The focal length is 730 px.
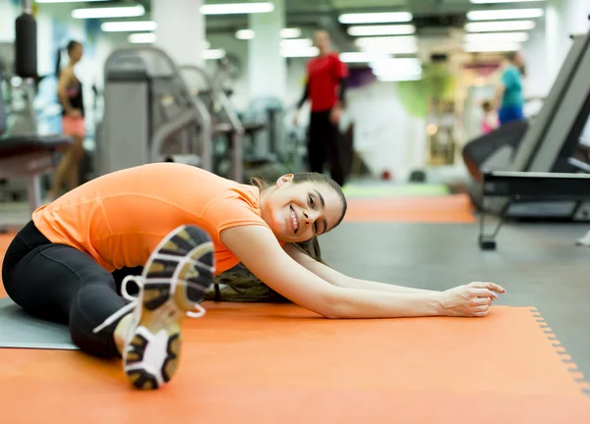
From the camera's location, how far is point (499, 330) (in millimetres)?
2309

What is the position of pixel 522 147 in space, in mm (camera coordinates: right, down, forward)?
(1866, -528, 5969)

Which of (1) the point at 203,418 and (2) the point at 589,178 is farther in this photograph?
(2) the point at 589,178

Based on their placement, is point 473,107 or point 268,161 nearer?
point 268,161

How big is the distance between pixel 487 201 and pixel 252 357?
496 centimetres

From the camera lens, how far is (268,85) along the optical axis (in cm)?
1393

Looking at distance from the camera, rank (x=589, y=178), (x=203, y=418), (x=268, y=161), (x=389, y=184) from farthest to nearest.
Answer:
(x=389, y=184) → (x=268, y=161) → (x=589, y=178) → (x=203, y=418)

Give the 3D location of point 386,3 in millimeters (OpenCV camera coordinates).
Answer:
(1844, -4191, 14602)

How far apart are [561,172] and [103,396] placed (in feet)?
15.0

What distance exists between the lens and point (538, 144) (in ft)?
18.7

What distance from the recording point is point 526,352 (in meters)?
2.06

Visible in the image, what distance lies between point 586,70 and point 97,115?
21.5 ft

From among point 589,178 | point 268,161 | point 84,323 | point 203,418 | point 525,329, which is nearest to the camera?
point 203,418

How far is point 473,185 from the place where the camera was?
24.8ft

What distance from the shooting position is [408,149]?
65.9ft

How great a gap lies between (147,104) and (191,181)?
4.79 meters

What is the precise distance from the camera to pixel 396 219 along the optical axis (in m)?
6.54

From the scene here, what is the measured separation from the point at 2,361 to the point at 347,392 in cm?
93

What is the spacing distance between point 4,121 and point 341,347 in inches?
137

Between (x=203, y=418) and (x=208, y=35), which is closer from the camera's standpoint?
(x=203, y=418)

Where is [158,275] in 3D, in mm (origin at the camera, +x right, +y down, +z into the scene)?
(-282, 131, 1506)

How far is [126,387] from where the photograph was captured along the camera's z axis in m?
1.69

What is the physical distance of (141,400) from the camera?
1.60m
